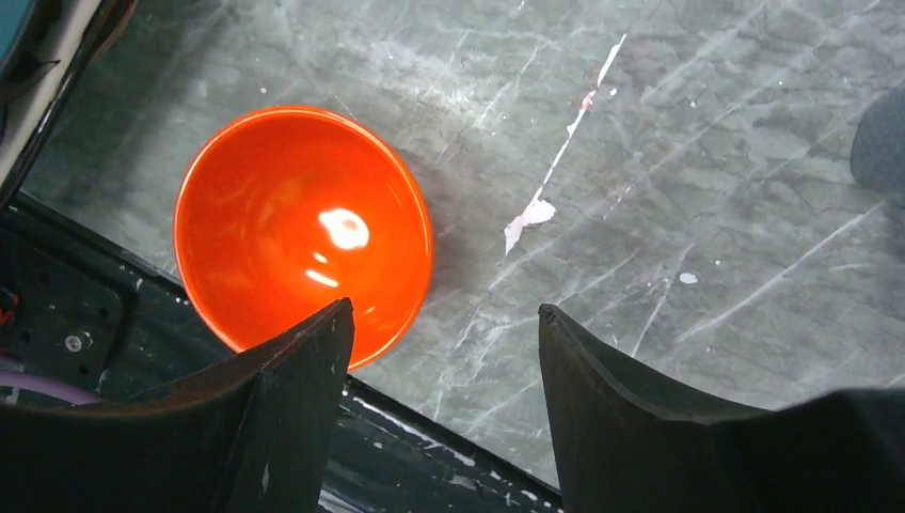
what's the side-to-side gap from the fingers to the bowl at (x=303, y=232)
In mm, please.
Left: 75 millimetres.
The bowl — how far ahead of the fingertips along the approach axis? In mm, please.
79 millimetres.
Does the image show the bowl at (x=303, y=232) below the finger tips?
No.
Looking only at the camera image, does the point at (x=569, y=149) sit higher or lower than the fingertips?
Higher.
